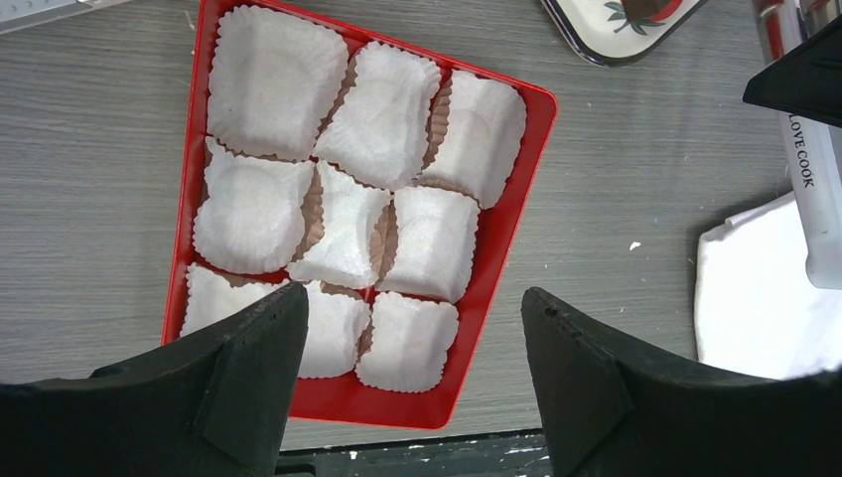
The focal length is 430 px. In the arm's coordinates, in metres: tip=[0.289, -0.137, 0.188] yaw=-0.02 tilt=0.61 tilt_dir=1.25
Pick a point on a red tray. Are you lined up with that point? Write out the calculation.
Red tray: at (397, 405)
Where the gripper would land if lowered vertically: (370, 204)
Gap right in the picture ≈ 0.015 m
Gap up in the picture ≈ -0.156 m
Picture right, in the arm's axes = (cos(yaw), sin(yaw)) = (cos(-0.02), sin(-0.02)) = (1.000, -0.020)
Picture up, in the arm's axes = (-sin(yaw), cos(yaw)) = (0.020, 1.000)
Move = gap right · picture right + gap up · picture up = 0.015 · (1.000, -0.020) + (-0.156) · (0.020, 1.000) = (0.012, -0.156) m
New position = tip + move = (0.289, -0.137) + (0.012, -0.156) = (0.301, -0.293) m
Distance to move = √(0.012² + (-0.156)²) = 0.156 m
Lined up (within 0.02 m)? 0.156 ≥ 0.02, so no
